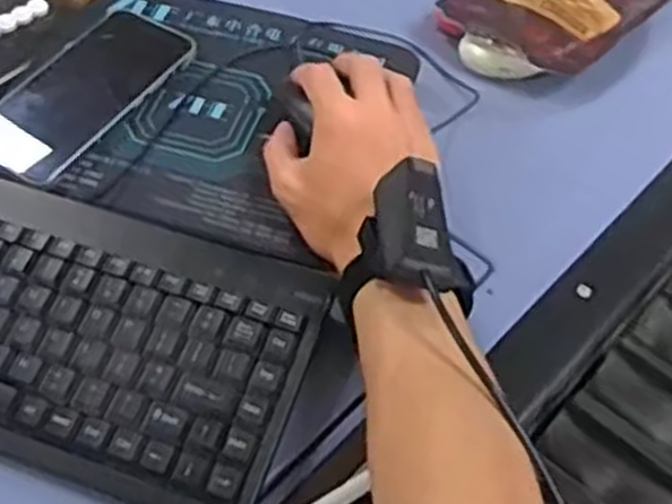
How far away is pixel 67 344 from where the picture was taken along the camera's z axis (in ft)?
1.477

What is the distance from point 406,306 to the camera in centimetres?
42.6

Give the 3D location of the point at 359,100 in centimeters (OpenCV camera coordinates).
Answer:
(1.2, -8.5, 50.2)

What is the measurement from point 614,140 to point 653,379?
0.563 ft

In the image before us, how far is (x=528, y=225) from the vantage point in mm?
548

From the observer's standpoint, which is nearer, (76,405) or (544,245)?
(76,405)

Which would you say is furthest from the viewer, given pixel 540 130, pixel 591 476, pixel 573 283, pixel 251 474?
pixel 540 130

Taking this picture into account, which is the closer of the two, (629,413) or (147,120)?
(629,413)

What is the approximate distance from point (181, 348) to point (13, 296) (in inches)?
3.81

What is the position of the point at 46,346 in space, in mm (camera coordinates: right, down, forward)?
(-148, 49, 449)

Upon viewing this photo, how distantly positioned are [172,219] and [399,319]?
172 millimetres

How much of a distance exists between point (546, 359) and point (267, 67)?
0.265 m

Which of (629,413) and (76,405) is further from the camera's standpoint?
(629,413)

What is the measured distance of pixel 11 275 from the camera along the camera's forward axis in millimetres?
469

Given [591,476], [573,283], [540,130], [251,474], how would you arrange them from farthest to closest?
1. [540,130]
2. [573,283]
3. [591,476]
4. [251,474]

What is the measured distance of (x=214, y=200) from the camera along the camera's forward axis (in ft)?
1.773

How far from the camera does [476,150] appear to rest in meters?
0.581

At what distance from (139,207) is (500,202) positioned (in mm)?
219

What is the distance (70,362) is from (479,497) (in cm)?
22.5

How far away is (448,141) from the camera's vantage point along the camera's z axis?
22.95 inches

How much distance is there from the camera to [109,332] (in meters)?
0.455

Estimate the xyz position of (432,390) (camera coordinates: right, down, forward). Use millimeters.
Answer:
(39, 56, 371)

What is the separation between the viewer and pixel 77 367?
0.444 m
